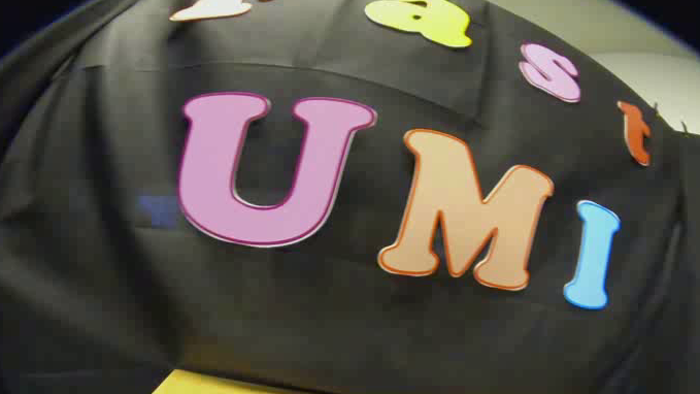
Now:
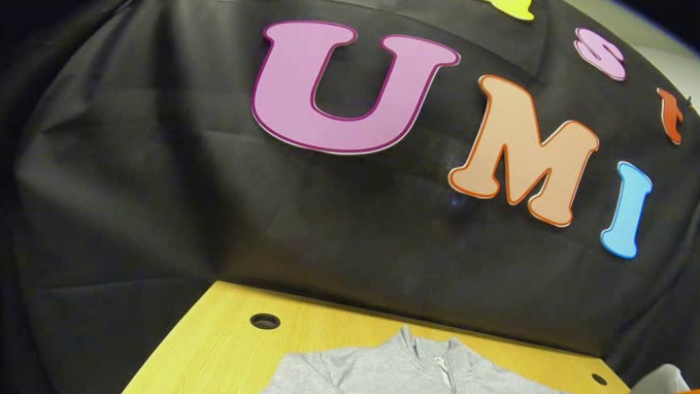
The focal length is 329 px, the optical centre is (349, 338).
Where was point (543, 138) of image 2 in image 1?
[485, 194]
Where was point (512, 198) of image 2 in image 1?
[455, 270]
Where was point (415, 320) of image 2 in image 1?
out of view
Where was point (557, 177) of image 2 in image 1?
[505, 237]
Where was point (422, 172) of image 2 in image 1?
[352, 255]
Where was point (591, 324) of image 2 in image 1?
[563, 383]
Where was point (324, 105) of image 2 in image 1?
[243, 193]
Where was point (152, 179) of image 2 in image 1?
[104, 276]
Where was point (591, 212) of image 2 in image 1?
[550, 267]
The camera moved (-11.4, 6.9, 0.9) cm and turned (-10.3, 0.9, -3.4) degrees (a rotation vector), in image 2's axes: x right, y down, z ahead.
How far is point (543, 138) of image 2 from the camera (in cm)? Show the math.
In image 1: (485, 194)
Lens distortion: too large to triangulate
Depth by eye ≈ 42.0 cm
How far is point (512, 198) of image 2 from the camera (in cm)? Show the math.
In image 1: (455, 270)
Lens distortion: too large to triangulate
Depth by eye ≈ 50.4 cm
